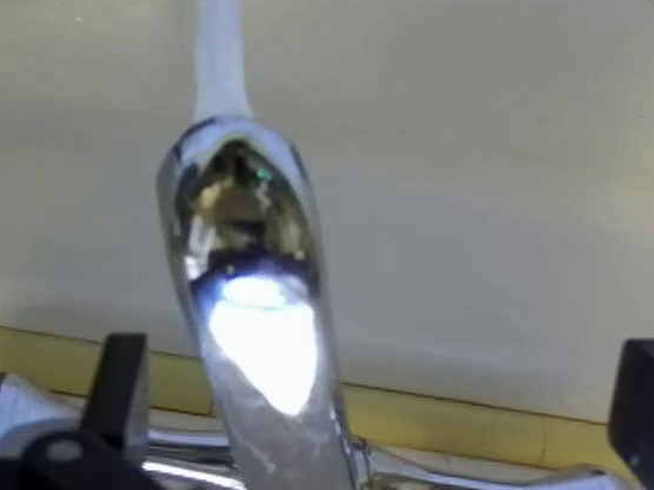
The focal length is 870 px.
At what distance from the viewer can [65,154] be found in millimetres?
503

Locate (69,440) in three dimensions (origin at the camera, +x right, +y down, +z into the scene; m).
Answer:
(-0.034, 0.026, 0.112)

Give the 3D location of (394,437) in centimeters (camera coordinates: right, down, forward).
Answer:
(3.3, 9.8, 44.7)

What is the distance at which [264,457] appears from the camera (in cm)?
18.6

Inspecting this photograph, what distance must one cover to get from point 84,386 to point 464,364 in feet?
0.642

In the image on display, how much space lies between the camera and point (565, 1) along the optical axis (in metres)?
0.530

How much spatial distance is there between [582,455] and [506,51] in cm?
23.6

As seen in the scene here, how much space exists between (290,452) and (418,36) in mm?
385

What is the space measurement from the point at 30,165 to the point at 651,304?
0.374 m

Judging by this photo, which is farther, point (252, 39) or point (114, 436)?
point (252, 39)

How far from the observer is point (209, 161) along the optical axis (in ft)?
0.507

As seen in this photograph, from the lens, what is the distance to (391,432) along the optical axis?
447mm

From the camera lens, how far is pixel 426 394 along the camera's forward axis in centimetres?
46.2

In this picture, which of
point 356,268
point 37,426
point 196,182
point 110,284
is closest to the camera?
point 196,182

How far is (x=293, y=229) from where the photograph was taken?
0.154 meters

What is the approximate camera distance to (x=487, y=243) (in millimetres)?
548

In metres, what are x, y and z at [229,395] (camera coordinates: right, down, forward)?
(-0.020, 0.030, 0.172)

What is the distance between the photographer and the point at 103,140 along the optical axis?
517 millimetres

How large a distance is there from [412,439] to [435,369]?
0.038 meters

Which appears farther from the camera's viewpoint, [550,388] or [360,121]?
[360,121]

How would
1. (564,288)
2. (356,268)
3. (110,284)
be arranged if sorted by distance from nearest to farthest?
(110,284) → (356,268) → (564,288)

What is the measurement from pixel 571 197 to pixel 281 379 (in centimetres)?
45.3

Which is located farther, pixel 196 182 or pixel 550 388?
pixel 550 388
